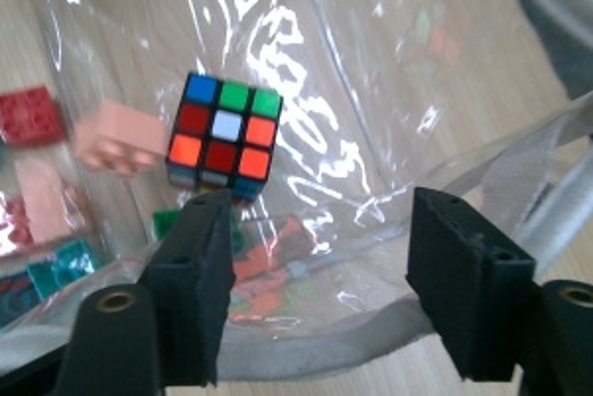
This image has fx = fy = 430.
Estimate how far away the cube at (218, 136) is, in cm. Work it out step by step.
Real size: about 5.4 cm
Endpoints: (174, 127), (272, 147)
Apparent size = sqrt((272 - 174)^2 + (147 - 127)^2) = 100 px
Depth = focal length * real size / apparent size = 430 * 5.4 / 100 = 23.2 cm
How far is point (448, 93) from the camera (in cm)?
34.5
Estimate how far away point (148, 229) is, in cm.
26.8
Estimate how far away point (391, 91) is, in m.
0.333
